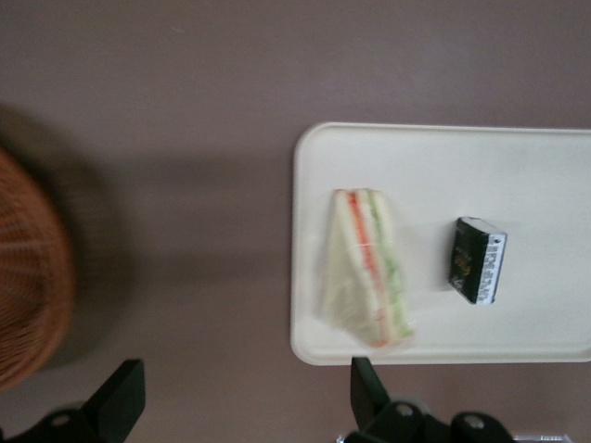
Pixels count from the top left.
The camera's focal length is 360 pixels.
(1) What's the z-distance of the small black-and-white block @ (x=477, y=260) from the camera?
(A) 0.821 metres
(B) 0.532 metres
(C) 0.223 metres
(D) 0.345 metres
Solution: D
(2) Distance of the cream tray @ (x=519, y=166) from the lens?
(A) 0.777 metres
(B) 0.363 metres
(C) 0.170 metres
Solution: B
(3) Is the camera more than 0.75 metres away from the sandwich @ (x=366, y=268)?
(A) No
(B) Yes
Solution: A
(4) Range to the round reddish-brown wicker basket @ (x=28, y=268)?
(A) 0.170 metres
(B) 0.750 metres
(C) 0.357 metres
(D) 0.081 metres
Solution: C
(5) Quick one: depth of pixel (x=497, y=59)?
(A) 0.628 metres
(B) 0.336 metres
Solution: B
(6) How far is the round reddish-brown wicker basket @ (x=28, y=268) to the small black-and-white block @ (x=477, y=260)?
(A) 0.270 metres
(B) 0.442 metres
Solution: B
(7) What's the z-distance of pixel (x=505, y=83) from the camera?
(A) 0.156 metres
(B) 0.748 metres
(C) 0.342 metres
(D) 1.637 metres
Solution: C
